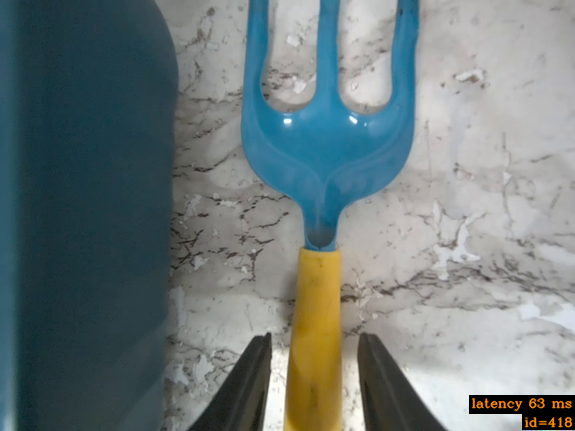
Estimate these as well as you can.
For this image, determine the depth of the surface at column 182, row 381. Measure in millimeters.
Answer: 123
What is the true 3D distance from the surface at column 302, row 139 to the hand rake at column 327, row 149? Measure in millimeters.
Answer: 11
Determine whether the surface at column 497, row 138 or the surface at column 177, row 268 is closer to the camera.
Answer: surface at column 497, row 138
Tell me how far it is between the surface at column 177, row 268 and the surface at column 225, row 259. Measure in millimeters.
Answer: 24
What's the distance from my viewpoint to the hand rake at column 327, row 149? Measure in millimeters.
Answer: 96
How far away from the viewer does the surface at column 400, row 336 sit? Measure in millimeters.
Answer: 102
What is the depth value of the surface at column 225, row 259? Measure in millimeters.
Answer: 115
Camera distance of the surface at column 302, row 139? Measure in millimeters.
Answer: 98
